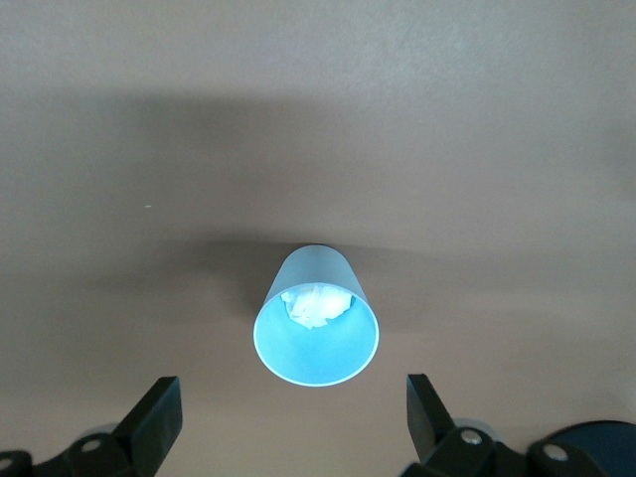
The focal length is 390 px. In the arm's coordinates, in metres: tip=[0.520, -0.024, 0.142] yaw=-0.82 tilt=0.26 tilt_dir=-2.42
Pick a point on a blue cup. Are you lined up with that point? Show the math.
Blue cup: at (328, 355)
Going straight down, the gripper lands at: (305, 256)
Offset right in the image ~ 0.016 m
Offset up in the image ~ -0.056 m
Image right, in the arm's axes = (cos(yaw), sin(yaw)) = (cos(-0.82), sin(-0.82)) = (0.682, -0.731)
Image up, in the arm's axes = (-sin(yaw), cos(yaw)) = (0.731, 0.682)
Move = offset right * image right + offset up * image up = 0.016 * (0.682, -0.731) + (-0.056) * (0.731, 0.682) = (-0.030, -0.050) m
Target = tip + move = (0.520, -0.024) + (-0.030, -0.050) = (0.490, -0.074) m
Length of the move = sqrt((-0.030)**2 + (-0.050)**2) = 0.058 m
Lined up (within 0.02 m)? 0.058 >= 0.02, so no
